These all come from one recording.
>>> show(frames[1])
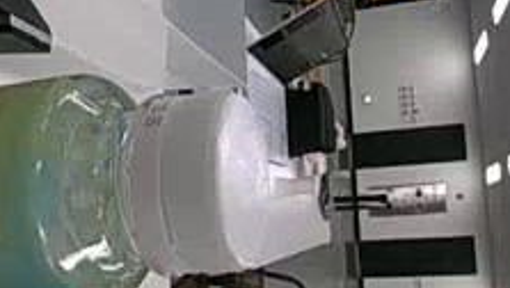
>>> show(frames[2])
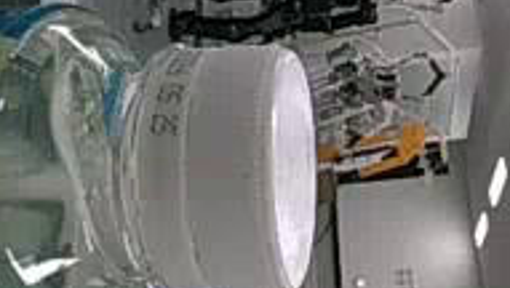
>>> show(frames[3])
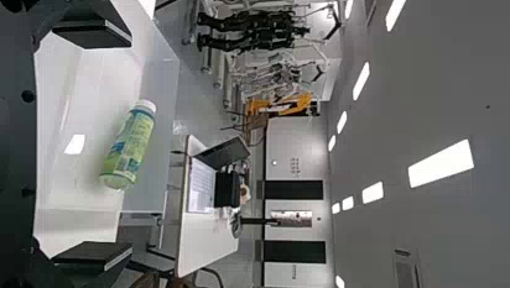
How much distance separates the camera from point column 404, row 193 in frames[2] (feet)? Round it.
23 feet
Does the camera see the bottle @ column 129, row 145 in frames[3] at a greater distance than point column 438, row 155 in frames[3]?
No
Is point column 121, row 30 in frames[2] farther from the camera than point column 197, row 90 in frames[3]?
No
